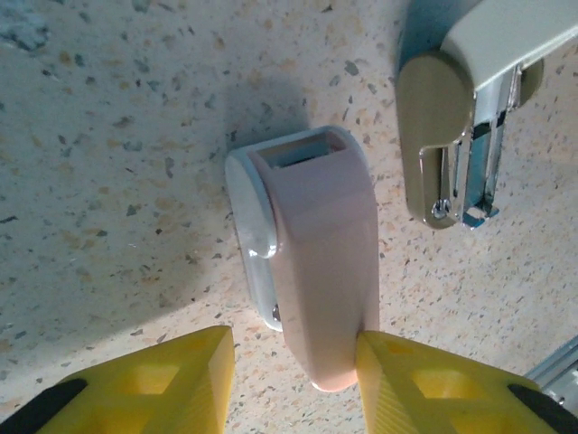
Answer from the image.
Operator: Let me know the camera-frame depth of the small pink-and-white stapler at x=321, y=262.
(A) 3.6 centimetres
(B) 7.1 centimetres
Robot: (B)
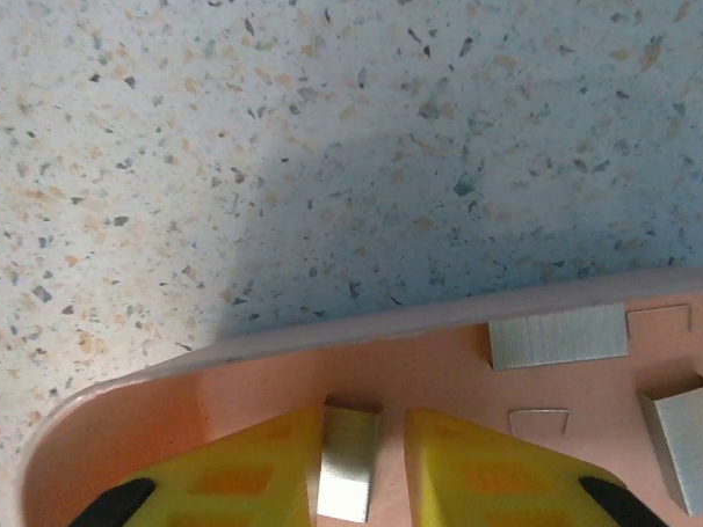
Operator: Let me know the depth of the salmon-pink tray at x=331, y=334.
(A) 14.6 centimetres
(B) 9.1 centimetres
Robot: (B)
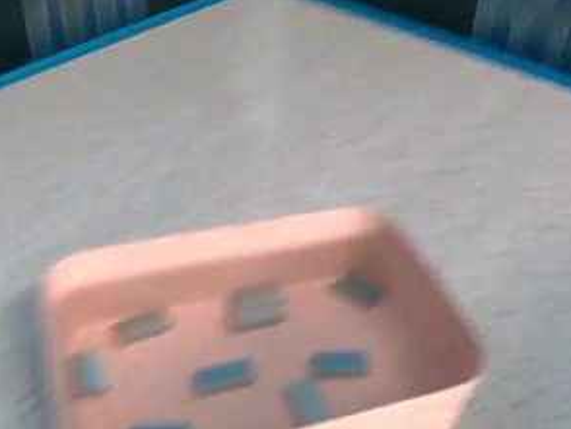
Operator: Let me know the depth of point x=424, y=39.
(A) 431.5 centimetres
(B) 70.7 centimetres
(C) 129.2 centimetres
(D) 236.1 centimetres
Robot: (B)
